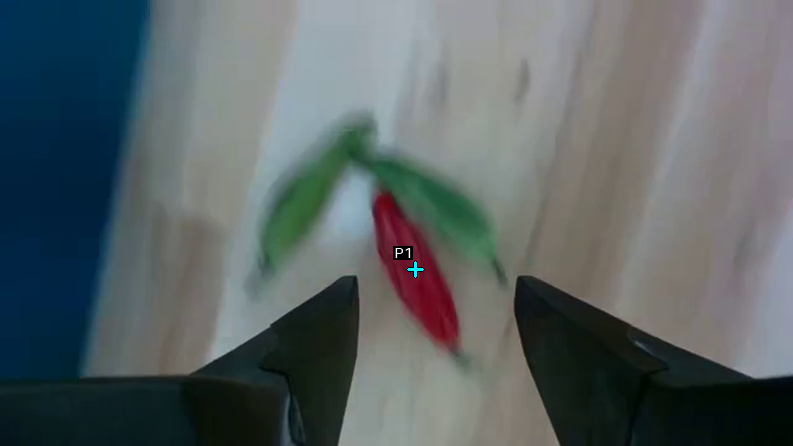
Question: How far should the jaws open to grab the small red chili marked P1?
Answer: around 16 millimetres

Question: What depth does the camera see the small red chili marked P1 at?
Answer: around 125 millimetres

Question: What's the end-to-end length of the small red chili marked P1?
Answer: around 58 millimetres

